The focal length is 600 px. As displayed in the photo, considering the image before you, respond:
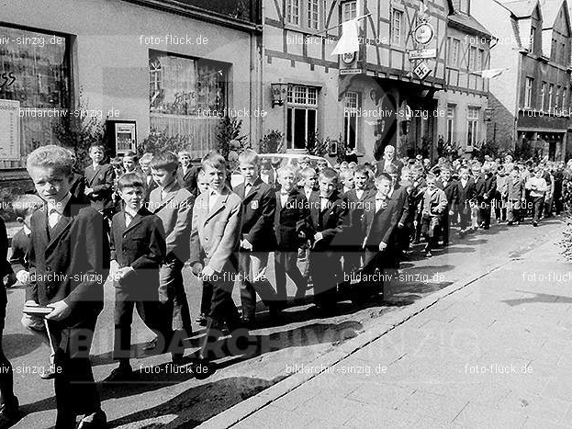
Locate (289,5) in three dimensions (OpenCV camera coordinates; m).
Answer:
(0.11, -6.43, 18.36)

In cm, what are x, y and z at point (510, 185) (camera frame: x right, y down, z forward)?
(635, -83, 1699)

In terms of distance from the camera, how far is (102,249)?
361 cm

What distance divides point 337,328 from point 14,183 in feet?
26.1

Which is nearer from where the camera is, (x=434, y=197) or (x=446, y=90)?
(x=434, y=197)

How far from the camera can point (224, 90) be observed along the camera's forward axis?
16.6m

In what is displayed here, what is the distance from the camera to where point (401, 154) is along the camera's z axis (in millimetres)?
24793

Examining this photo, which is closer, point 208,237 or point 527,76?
point 208,237

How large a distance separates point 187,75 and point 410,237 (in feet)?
24.0

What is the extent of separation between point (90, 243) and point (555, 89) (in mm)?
44909

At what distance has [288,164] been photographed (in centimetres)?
749

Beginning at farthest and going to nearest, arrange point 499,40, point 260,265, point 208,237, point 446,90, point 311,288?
1. point 499,40
2. point 446,90
3. point 311,288
4. point 260,265
5. point 208,237

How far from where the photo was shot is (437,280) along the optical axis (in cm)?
879

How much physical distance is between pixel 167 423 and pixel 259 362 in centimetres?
132

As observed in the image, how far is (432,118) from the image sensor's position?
90.2 feet

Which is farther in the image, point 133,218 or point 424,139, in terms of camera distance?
point 424,139

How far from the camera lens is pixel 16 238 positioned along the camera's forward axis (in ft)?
15.6

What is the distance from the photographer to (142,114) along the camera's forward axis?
14.0 metres

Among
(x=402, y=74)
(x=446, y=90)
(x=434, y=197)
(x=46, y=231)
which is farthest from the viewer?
(x=446, y=90)

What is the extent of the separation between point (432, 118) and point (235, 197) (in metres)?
23.9

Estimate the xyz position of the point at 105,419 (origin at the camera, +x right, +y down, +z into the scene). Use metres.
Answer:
(-1.16, 1.31, 3.79)

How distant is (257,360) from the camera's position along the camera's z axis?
207 inches

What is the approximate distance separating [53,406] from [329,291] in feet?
11.3
